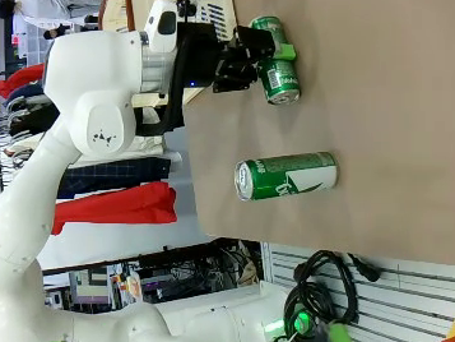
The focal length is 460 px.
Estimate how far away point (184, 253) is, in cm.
360.7
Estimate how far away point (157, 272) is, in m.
3.991
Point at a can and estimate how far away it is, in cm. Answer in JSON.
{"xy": [263, 179], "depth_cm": 56.1}
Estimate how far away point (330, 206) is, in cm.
62.9
